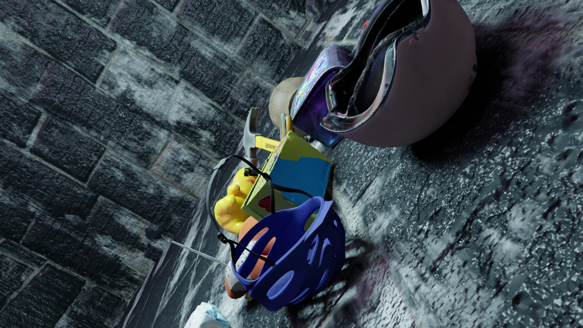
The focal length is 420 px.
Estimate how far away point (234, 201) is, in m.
1.060
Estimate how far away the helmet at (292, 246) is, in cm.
59.2
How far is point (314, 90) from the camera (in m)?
0.891
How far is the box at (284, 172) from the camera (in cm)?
78.7
